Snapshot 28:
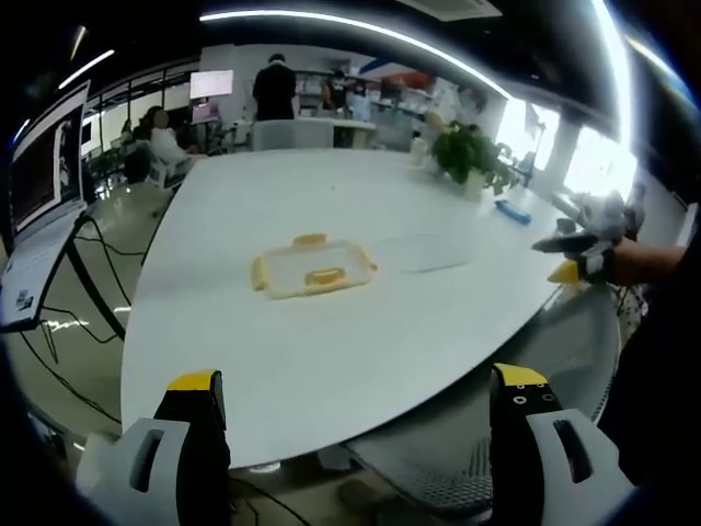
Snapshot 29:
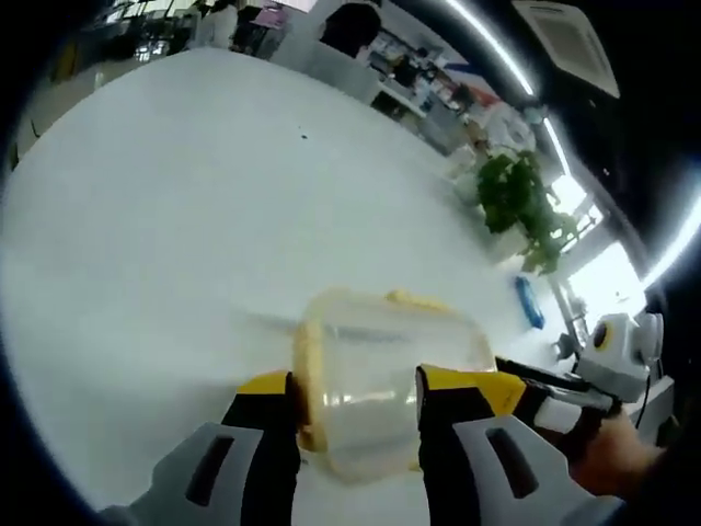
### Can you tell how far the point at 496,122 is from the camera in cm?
It's 101.2cm away.

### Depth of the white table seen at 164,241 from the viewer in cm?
14.4cm, roughly.

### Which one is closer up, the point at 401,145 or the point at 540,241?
the point at 540,241

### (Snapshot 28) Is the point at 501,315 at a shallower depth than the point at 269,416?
No

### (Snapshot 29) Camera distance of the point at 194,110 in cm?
Roughly 24.3cm from the viewpoint.

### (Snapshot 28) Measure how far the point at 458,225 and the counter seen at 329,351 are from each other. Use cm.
~51.9cm

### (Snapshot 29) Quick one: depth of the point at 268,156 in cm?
27.8cm or so.

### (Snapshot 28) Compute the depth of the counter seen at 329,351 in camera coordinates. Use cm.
27.2cm.

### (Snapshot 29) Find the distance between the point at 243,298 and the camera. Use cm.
It's about 16.6cm away.

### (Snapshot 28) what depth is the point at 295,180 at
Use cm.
Looks like 70.6cm.

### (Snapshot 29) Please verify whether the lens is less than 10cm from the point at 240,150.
No

